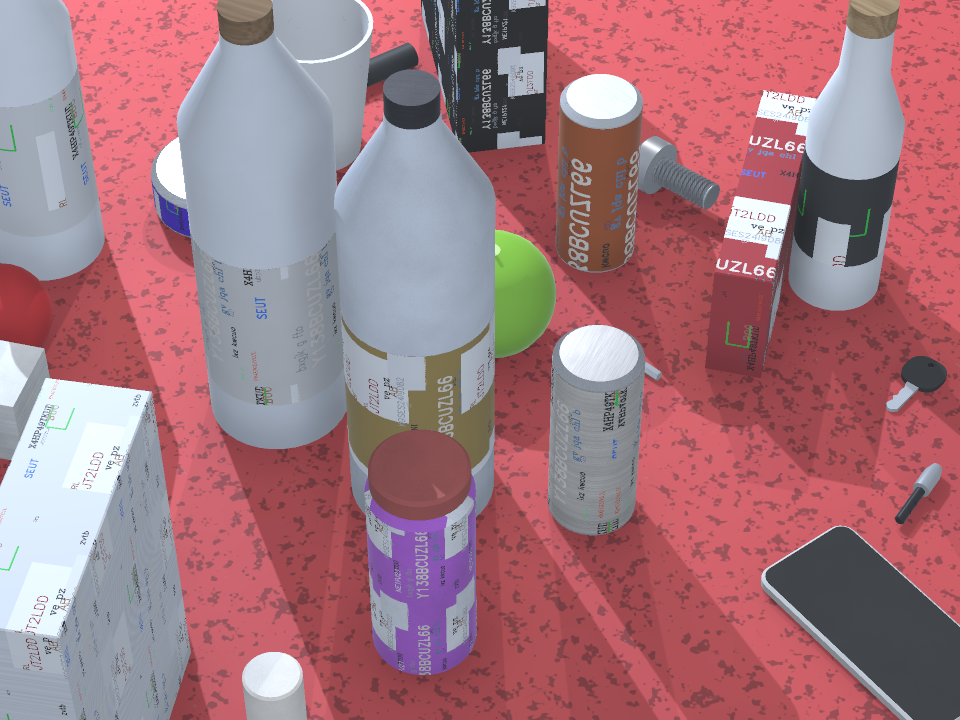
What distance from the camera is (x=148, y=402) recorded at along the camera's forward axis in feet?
3.890

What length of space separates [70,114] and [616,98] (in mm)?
347

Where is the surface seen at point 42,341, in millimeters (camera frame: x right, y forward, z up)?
(-279, 1490, 12)

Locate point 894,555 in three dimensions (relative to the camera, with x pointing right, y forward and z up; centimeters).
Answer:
(24.8, 139.8, -11.7)

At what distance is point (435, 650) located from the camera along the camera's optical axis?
1315 millimetres

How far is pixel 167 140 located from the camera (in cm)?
166.3

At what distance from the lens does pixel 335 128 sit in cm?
160.6

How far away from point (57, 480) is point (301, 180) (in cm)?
25.2

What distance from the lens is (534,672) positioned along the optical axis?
52.70 inches

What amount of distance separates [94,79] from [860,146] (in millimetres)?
587

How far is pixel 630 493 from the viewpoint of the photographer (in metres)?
1.394

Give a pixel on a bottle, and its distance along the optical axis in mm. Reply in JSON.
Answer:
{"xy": [850, 167], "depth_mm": 1453}

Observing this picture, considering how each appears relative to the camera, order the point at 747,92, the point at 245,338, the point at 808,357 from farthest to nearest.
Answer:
the point at 747,92 → the point at 808,357 → the point at 245,338

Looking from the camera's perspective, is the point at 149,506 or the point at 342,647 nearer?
the point at 149,506

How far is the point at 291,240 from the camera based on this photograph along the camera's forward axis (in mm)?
1336

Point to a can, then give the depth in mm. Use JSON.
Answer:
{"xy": [595, 428], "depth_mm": 1335}

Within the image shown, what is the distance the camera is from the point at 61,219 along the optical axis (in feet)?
5.022

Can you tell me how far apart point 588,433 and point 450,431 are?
0.080 meters

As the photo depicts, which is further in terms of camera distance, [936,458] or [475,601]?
[936,458]
